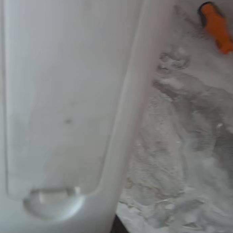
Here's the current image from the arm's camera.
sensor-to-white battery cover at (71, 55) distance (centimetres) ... 4.6
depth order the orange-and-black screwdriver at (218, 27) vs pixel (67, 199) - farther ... orange-and-black screwdriver at (218, 27)
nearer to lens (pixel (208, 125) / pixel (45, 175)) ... pixel (45, 175)
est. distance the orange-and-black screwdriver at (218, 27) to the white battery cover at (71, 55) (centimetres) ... 43.3
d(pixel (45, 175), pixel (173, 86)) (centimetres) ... 39.6
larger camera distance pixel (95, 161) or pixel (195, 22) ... pixel (195, 22)
